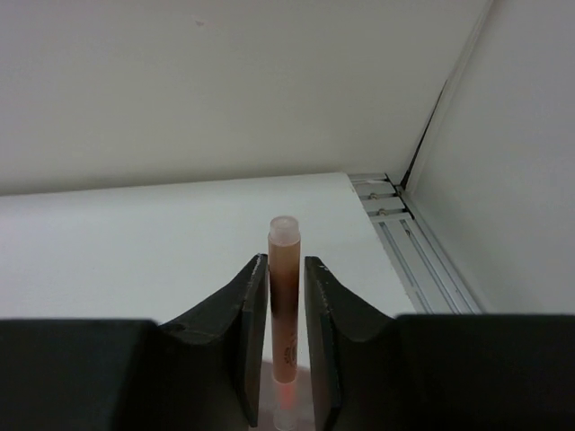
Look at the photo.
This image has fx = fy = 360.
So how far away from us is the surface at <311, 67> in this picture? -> About 14 inches from the camera.
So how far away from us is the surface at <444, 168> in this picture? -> About 18 inches from the camera.
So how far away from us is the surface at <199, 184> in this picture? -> About 17 inches from the camera.
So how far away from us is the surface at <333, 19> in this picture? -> About 13 inches from the camera.
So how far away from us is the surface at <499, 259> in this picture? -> About 15 inches from the camera.
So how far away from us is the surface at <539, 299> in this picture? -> About 14 inches from the camera.
